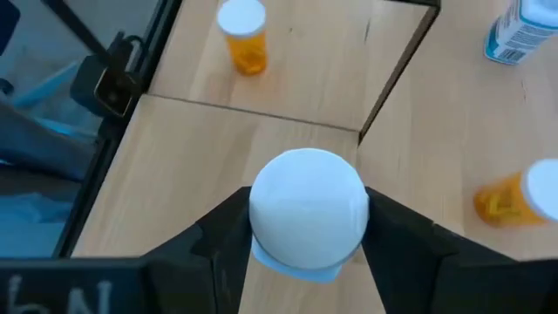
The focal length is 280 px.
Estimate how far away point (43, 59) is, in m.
1.331
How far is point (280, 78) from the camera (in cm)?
30.8
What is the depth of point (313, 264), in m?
0.084
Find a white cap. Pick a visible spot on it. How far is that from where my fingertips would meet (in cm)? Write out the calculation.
Where the fingertips would meet: at (306, 205), depth ≈ 10.9 cm
White cap: at (241, 14), depth ≈ 25.4 cm
Ahead = object depth - fingertip depth = 25.4 - 10.9 = 14.5 cm
Right of the fingertips ≈ -4.5 cm
Down from the fingertips ≈ -14.8 cm
Distance = √(ahead² + right² + down²) = √(14.5² + (-4.5)² + (-14.8)²) = 21.2 cm
